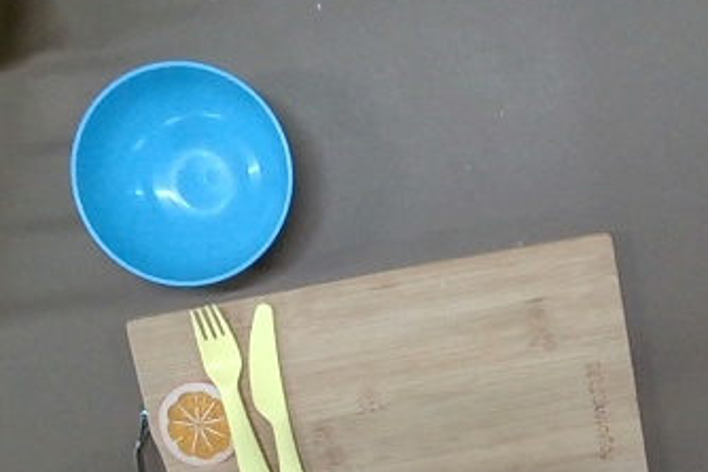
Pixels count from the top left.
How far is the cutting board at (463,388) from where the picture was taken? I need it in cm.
roughly 55.4 cm
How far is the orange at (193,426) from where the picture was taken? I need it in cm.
roughly 55.5 cm
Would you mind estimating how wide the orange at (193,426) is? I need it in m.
roughly 0.047 m
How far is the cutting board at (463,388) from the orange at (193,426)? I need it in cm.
roughly 18.4 cm
